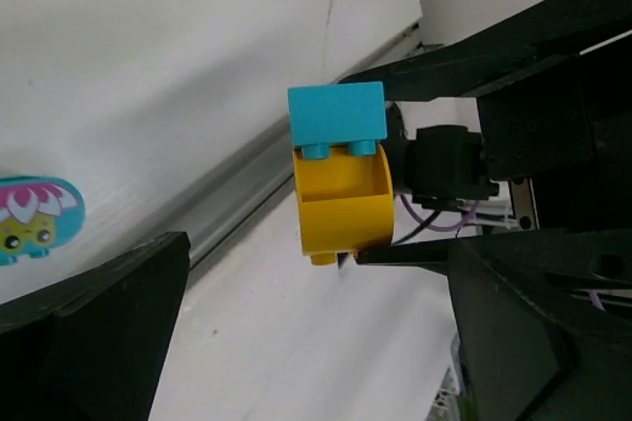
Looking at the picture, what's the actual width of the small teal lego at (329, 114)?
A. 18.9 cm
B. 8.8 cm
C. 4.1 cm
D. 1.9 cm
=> D
